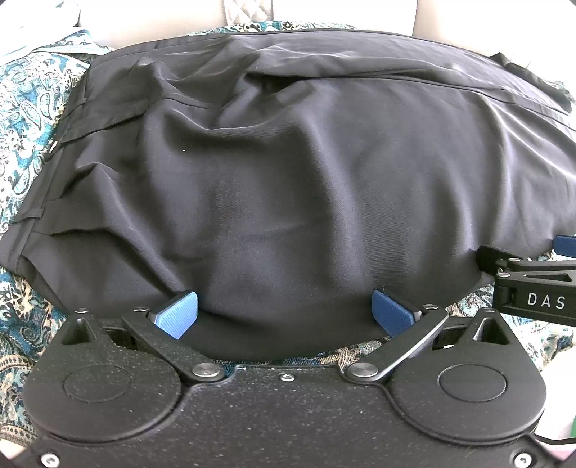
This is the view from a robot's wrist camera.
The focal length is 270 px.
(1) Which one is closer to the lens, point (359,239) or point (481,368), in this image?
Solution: Point (481,368)
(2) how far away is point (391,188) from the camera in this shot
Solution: 17.2 centimetres
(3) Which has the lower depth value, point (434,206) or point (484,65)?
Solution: Point (434,206)
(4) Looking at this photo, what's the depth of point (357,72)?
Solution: 21.9 centimetres
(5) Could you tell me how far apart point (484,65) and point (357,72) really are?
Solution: 32.7 centimetres
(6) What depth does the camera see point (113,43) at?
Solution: 34.4 centimetres
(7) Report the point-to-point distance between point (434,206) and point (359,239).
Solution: 6.4 centimetres
